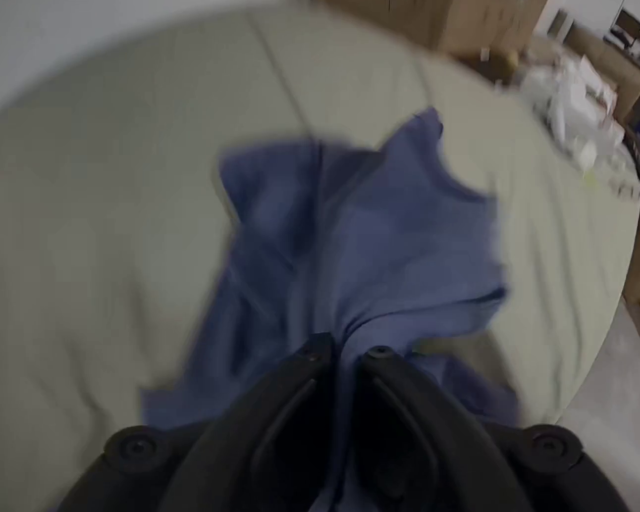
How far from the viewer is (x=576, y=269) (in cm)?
24.1

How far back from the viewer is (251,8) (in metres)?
0.472

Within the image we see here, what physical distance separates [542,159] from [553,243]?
0.158 m

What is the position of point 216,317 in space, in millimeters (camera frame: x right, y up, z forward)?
(-75, -46, 194)

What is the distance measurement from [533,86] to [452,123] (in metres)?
0.385

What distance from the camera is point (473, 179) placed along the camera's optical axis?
0.278m

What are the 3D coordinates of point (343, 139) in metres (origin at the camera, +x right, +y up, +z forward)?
(0.024, 0.124, 0.283)

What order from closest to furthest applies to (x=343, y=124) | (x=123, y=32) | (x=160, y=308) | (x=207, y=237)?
(x=160, y=308) → (x=207, y=237) → (x=343, y=124) → (x=123, y=32)

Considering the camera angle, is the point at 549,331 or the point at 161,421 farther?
the point at 549,331

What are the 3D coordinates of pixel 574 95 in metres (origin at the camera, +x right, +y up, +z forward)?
(0.540, 0.322, 0.358)

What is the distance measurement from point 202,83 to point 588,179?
2.078 ft

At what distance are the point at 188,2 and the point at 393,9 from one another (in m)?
0.571

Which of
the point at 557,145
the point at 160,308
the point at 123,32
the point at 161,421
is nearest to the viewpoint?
the point at 161,421

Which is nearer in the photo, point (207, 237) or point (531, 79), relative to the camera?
point (207, 237)

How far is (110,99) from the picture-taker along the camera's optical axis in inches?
11.81

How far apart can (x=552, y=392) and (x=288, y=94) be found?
44.4 centimetres

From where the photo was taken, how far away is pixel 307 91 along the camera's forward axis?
0.318 metres

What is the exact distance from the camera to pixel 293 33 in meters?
0.403

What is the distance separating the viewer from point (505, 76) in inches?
17.33

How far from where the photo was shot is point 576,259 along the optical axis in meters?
0.247

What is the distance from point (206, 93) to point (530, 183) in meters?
0.441

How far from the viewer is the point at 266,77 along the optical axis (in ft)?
1.074
